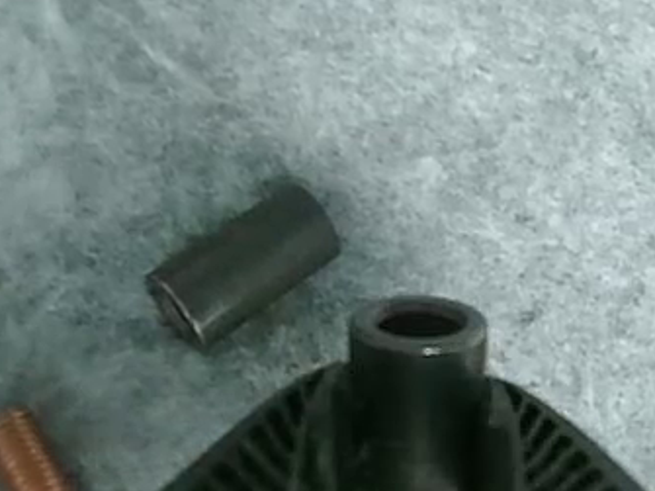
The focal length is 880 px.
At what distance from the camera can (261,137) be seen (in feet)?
0.628

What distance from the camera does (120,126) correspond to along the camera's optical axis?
18.5cm

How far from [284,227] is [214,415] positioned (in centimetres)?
3.8

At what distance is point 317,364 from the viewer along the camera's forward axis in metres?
0.178

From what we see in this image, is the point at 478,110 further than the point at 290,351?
Yes

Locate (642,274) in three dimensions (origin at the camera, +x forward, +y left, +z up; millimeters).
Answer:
(202, -74, -7)

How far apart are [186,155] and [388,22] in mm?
59

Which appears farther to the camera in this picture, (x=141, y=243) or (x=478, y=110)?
(x=478, y=110)

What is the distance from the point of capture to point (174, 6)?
0.197 meters

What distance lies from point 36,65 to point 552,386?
124 mm

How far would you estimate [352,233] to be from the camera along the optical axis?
189 mm

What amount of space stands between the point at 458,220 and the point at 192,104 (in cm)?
6.2

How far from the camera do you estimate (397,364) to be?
11.4 centimetres

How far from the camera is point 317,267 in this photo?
178mm

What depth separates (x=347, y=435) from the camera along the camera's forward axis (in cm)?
12.0

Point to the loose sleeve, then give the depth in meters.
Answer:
(243, 263), 0.169 meters

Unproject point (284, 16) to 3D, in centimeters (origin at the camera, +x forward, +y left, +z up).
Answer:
(20.2, 1.0, 5.2)
